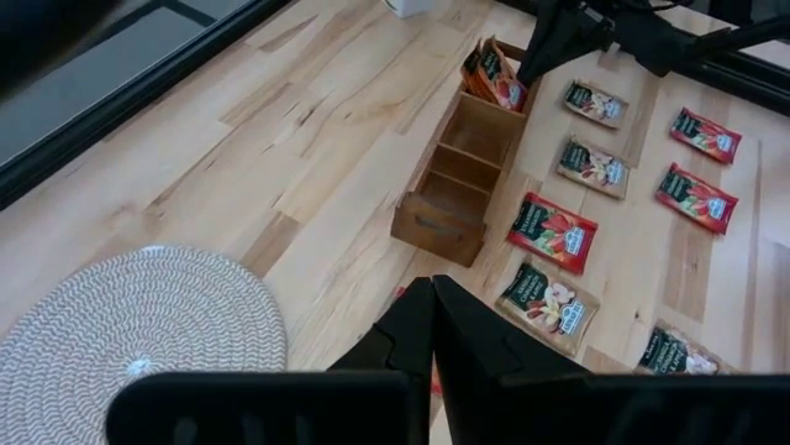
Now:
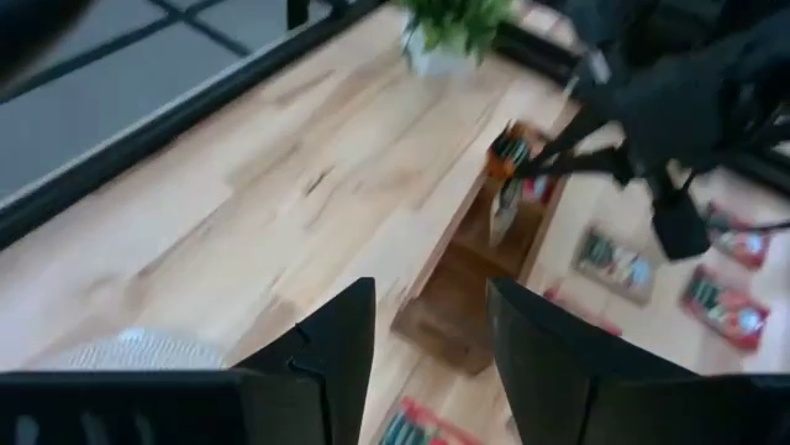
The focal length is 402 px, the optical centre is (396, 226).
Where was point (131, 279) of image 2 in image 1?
[147, 207]
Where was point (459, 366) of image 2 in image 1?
[451, 261]
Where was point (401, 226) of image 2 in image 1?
[389, 148]
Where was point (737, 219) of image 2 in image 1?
[709, 122]
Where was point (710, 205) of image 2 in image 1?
[683, 112]
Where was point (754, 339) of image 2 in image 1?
[723, 222]
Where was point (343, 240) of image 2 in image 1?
[336, 162]
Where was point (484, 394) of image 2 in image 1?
[473, 281]
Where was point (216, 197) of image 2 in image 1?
[216, 133]
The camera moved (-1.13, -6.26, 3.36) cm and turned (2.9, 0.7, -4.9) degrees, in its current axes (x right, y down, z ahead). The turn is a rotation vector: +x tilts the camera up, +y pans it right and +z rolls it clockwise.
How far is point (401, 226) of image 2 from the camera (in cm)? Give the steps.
Same point in image 1: (389, 148)
Lens distortion: small
Corrected for the turn = (389, 148) rotated by (-2.9, -0.7, 4.9) degrees = (390, 168)
Parallax in y = 168 - 226 = -58 px
Pixels from centre = 168 - 226 = -58 px
Depth = (focal length * move down - pixels from centre * move ahead) / parallax = (402 * (-6.26) - (-58) * 3.36) / (-58) = (-2516.52 - (-194.88)) / (-58) = -2321.64 / (-58) = 40.0 cm
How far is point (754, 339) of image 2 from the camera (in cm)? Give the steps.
Same point in image 1: (723, 222)
Lens distortion: small
Corrected for the turn = (723, 222) rotated by (-2.9, -0.7, 4.9) degrees = (714, 270)
Parallax in y = 270 - 339 = -69 px
Pixels from centre = 270 - 226 = 44 px
Depth = (focal length * move down - pixels from centre * move ahead) / parallax = (402 * (-6.26) - 44 * 3.36) / (-69) = (-2516.52 - 147.84) / (-69) = -2664.36 / (-69) = 38.6 cm
